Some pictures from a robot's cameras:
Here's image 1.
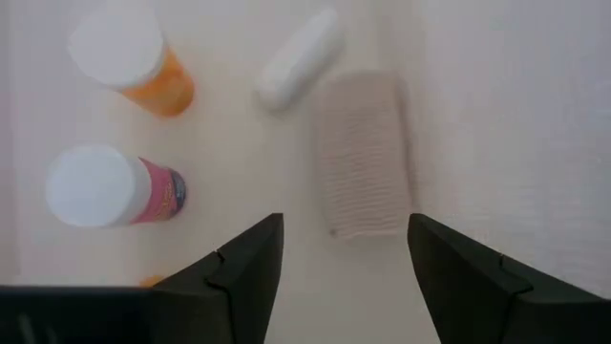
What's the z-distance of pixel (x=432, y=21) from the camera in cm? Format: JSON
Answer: {"result_cm": 24.1}
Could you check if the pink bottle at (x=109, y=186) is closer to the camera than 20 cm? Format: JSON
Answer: {"result": true}
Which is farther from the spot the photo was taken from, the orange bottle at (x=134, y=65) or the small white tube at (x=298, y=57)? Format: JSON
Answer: {"result": "small white tube"}
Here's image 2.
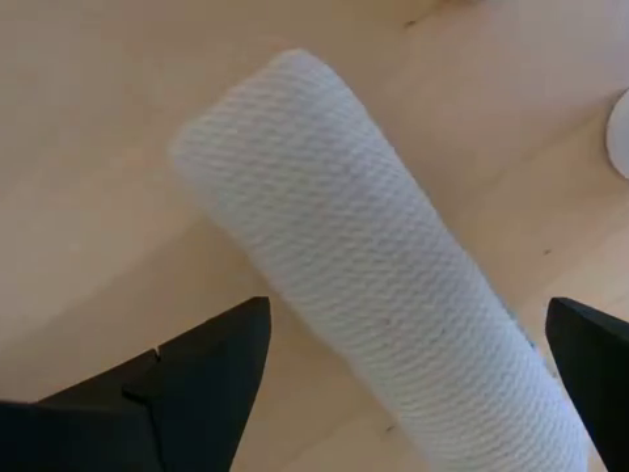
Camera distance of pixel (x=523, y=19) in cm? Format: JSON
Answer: {"result_cm": 15.1}
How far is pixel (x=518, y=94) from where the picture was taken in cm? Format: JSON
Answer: {"result_cm": 15.4}
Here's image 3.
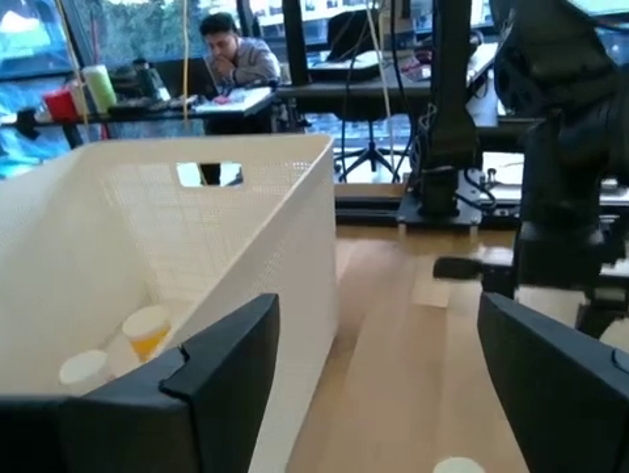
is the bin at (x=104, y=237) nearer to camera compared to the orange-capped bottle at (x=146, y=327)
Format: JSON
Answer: {"result": false}
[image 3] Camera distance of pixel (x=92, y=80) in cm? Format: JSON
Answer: {"result_cm": 214.6}
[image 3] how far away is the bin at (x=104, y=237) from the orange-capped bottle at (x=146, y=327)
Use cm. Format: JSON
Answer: {"result_cm": 13.4}
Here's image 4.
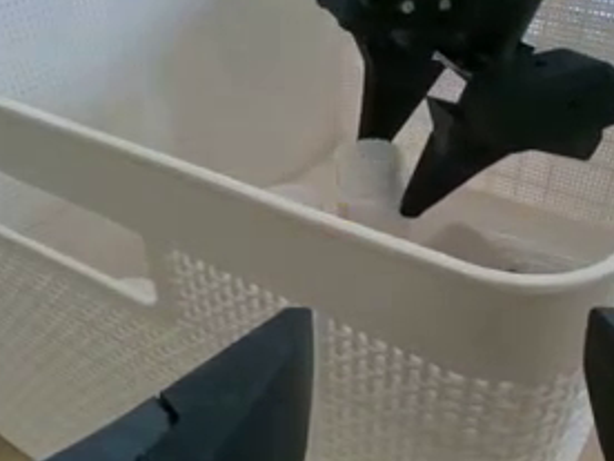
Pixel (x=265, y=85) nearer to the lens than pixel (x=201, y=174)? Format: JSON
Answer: {"result": false}
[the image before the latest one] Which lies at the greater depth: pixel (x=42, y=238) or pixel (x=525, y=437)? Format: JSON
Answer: {"result": "pixel (x=42, y=238)"}
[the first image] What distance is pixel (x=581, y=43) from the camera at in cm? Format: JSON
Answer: {"result_cm": 25.3}
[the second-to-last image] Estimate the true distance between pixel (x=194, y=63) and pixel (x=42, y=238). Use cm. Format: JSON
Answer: {"result_cm": 195.8}
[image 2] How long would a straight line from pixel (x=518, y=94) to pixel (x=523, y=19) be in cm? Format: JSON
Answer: {"result_cm": 2.7}
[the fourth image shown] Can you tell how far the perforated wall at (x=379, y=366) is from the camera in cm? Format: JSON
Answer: {"result_cm": 14.3}
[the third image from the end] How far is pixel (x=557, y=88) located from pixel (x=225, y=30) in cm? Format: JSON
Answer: {"result_cm": 12.4}
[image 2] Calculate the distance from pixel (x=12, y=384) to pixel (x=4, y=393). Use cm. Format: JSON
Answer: {"result_cm": 0.4}
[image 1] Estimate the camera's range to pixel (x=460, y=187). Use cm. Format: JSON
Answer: {"result_cm": 22.9}
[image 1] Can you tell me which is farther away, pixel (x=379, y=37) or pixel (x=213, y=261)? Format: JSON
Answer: {"result": "pixel (x=379, y=37)"}
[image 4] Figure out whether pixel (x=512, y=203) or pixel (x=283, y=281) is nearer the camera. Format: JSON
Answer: {"result": "pixel (x=283, y=281)"}
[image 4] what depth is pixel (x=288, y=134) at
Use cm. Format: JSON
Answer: {"result_cm": 51.3}
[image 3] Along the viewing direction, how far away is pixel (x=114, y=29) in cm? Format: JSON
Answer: {"result_cm": 346.8}
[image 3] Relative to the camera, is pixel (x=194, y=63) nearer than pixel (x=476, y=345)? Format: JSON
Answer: {"result": false}
